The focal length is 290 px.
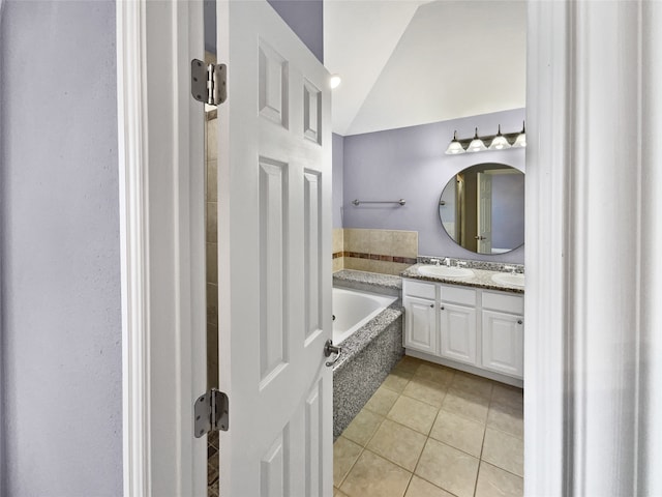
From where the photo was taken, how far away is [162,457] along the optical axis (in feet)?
2.01

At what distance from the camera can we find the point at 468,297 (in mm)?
2441

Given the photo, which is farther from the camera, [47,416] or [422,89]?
[422,89]

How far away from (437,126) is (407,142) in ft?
1.11

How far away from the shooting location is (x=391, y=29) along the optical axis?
2.21 metres

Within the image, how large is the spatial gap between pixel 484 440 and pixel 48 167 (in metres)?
2.48

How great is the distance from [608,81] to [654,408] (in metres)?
0.25

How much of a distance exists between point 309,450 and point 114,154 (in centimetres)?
110

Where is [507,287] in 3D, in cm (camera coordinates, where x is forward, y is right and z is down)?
(225, 135, 30)

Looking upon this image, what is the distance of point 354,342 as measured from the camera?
7.09ft

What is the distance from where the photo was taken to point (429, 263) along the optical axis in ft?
10.4

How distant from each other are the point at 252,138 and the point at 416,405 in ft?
7.21

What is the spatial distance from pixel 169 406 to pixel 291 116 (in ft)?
2.72

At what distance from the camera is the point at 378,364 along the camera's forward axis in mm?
2375

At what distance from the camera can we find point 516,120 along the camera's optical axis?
2684 millimetres

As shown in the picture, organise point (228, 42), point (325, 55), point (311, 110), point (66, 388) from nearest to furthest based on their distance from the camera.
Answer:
1. point (228, 42)
2. point (66, 388)
3. point (311, 110)
4. point (325, 55)

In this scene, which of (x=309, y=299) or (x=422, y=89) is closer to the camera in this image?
(x=309, y=299)

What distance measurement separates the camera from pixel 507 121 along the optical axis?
273 centimetres

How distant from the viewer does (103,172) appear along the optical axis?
67 cm

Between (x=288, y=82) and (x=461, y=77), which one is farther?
(x=461, y=77)

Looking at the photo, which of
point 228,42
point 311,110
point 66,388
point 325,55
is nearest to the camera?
point 228,42

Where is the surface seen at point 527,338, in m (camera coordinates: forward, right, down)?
(0.28, 0.19, 0.09)

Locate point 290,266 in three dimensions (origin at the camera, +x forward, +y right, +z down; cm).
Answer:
(92, -13, 6)
